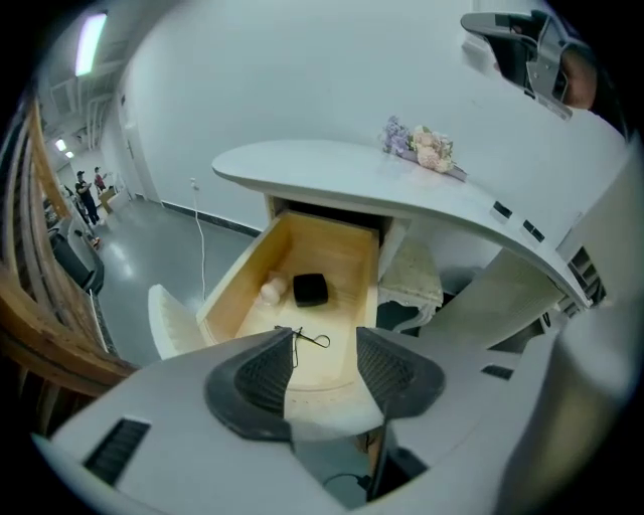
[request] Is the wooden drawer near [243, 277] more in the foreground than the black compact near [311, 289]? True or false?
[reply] True.
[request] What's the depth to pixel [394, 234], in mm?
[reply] That's 292 millimetres.
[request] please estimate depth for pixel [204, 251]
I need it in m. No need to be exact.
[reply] Estimated at 1.09 metres.
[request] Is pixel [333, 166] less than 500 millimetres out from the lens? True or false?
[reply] True.
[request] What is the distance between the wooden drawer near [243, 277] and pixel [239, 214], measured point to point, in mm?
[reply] Approximately 1079 millimetres.
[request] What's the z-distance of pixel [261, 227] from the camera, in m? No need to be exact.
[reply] It's roughly 1.11 metres from the lens.
